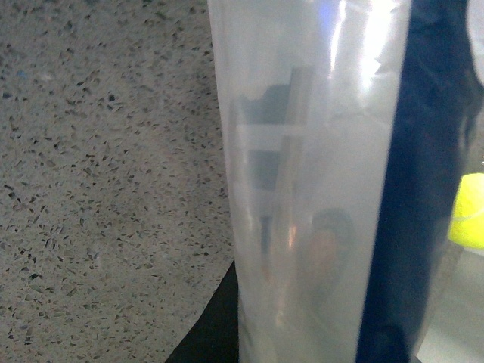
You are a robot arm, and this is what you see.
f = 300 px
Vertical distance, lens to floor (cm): 13.6
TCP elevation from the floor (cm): 6.2
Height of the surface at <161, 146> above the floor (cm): 0.0
